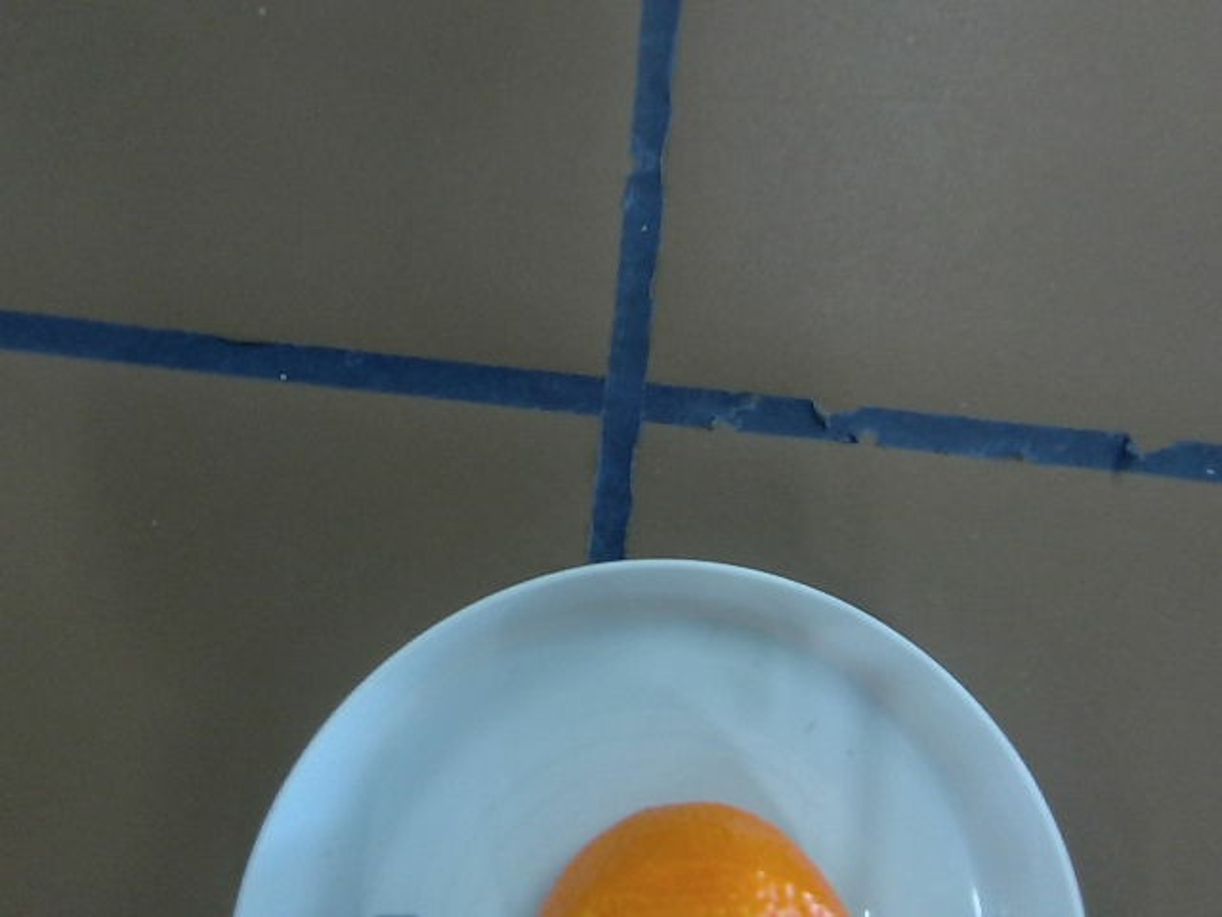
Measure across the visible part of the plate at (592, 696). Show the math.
Physical size ≈ 15.4 cm
Edges: (316, 738), (1005, 738)
Apparent size = 1005 - 316 = 689 px
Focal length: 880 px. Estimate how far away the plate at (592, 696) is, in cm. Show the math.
Depth = focal length * physical size / apparent size = 880 * 15.4 / 689 = 19.7 cm
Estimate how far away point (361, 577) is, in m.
0.216
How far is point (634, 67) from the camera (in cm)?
22.7
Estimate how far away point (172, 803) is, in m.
0.211
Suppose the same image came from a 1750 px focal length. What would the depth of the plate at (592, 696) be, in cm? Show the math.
Depth = focal length * physical size / apparent size = 1750 * 15.4 / 689 = 39.1 cm
